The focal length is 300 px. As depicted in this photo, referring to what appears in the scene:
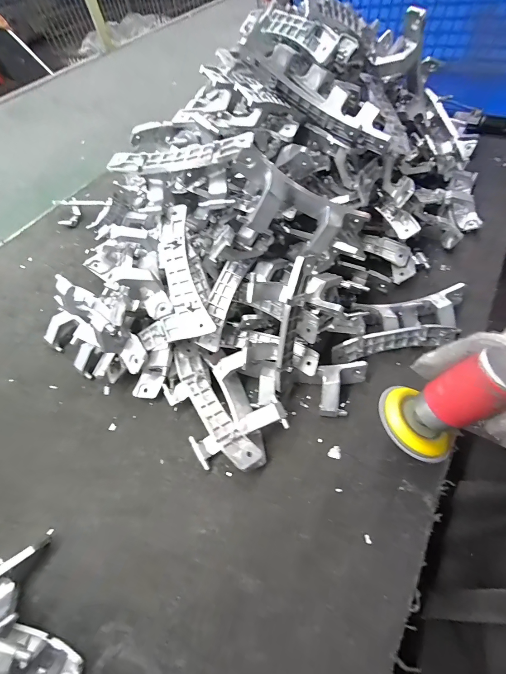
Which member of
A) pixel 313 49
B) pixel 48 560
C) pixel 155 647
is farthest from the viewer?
pixel 313 49

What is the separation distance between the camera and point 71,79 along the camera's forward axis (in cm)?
131.3

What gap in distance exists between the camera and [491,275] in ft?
1.435

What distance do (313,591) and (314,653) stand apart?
39 mm

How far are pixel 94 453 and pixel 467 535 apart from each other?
0.437 meters

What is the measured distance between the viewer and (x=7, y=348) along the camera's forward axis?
1.443ft

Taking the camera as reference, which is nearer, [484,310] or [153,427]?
[153,427]

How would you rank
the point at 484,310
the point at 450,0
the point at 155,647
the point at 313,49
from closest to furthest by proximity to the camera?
1. the point at 155,647
2. the point at 313,49
3. the point at 484,310
4. the point at 450,0

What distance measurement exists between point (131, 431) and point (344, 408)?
10.01 inches

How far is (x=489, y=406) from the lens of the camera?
0.703 ft

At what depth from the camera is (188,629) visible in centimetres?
25.8

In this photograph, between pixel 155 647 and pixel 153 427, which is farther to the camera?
pixel 153 427

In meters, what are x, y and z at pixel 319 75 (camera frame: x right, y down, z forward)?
(0.074, -0.292, 0.332)

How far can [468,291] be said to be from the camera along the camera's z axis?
1.400 ft

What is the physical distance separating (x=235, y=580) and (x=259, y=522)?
0.050 m

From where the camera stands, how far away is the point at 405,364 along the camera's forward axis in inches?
14.77

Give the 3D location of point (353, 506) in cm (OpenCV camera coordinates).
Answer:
(10.0, 16.9, 29.7)

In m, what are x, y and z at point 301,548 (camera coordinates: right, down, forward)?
(0.046, 0.200, 0.282)

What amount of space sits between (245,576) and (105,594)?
0.429 feet

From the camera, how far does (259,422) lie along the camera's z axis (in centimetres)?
31.5

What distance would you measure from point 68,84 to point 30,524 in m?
1.733

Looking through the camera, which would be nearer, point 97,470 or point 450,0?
point 97,470

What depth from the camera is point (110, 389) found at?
388mm
